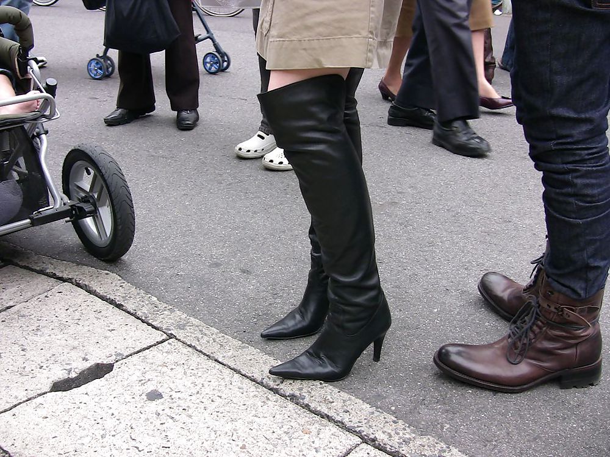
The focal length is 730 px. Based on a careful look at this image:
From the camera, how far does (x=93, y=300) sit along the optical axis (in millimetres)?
2541

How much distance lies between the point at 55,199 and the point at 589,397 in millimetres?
2036

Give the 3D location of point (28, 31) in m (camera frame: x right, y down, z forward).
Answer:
(-1.11, -0.79, 2.91)

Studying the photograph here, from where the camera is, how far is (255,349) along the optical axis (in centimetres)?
221

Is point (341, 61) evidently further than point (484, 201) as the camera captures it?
No

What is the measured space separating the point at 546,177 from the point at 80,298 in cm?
161

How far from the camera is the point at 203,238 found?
3121 mm

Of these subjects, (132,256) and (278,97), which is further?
(132,256)

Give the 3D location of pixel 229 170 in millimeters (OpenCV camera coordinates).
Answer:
(-413, -313, 3955)

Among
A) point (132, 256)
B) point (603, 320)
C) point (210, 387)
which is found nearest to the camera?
point (210, 387)

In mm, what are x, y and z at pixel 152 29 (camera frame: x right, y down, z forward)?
(-887, -1160, 4238)

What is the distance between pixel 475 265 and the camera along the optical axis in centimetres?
281

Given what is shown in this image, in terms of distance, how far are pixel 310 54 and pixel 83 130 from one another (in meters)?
3.36

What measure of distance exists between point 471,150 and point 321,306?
2.10 meters

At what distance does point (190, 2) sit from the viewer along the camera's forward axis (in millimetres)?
4652

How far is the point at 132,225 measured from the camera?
108 inches

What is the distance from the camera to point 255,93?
18.6ft

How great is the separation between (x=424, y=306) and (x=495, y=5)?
26.9ft

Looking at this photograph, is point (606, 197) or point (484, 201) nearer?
point (606, 197)

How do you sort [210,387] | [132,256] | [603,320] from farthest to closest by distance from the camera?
[132,256] → [603,320] → [210,387]

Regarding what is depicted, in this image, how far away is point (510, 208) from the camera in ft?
11.0

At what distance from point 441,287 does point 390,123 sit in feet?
7.19

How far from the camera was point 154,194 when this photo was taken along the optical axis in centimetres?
364
